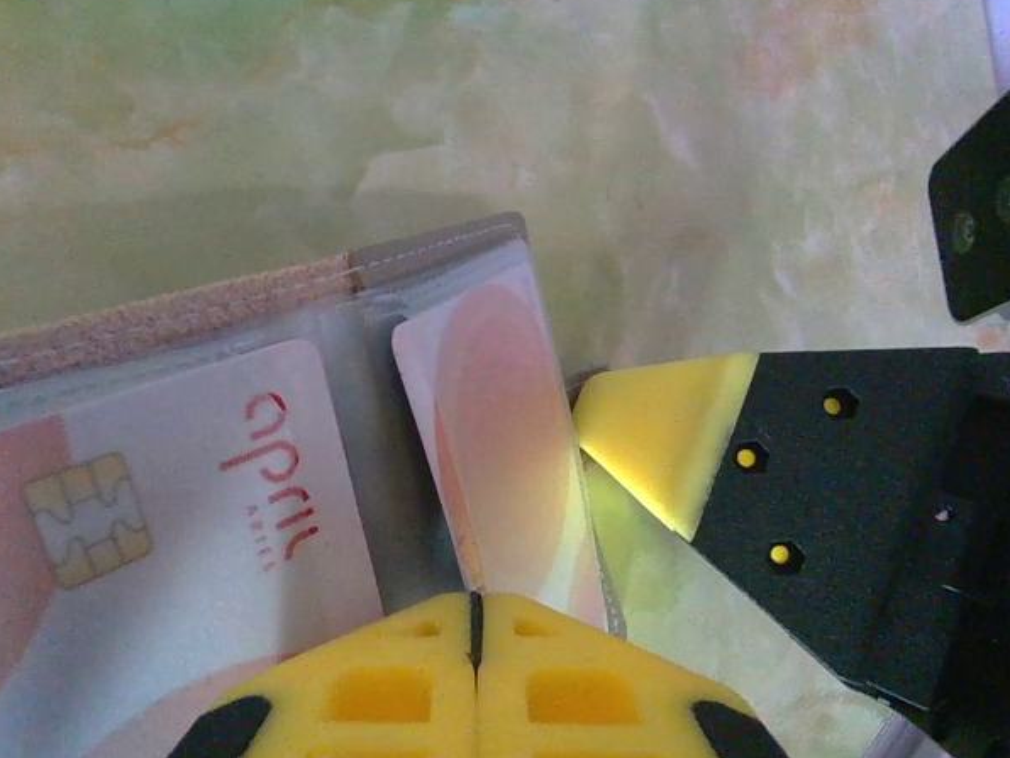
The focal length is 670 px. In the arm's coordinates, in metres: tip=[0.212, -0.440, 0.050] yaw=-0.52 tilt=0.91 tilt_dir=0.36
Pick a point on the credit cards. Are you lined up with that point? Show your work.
Credit cards: at (497, 467)
Spot straight below the gripper: (422, 576)
Offset right in the picture ≈ 0.015 m
Offset up in the picture ≈ 0.018 m
Picture right, in the arm's axes = (cos(yaw), sin(yaw)) = (cos(-0.52), sin(-0.52)) = (0.868, -0.497)
Picture up, in the arm's axes = (-sin(yaw), cos(yaw)) = (0.497, 0.868)
Move = offset right × picture right + offset up × picture up = 0.015 × (0.868, -0.497) + 0.018 × (0.497, 0.868) = (0.022, 0.008) m
New position = tip + move = (0.212, -0.440) + (0.022, 0.008) = (0.234, -0.432) m
Distance to move = √(0.022² + 0.008²) = 0.023 m
Lined up (within 0.02 m)? 0.023 ≥ 0.02, so no
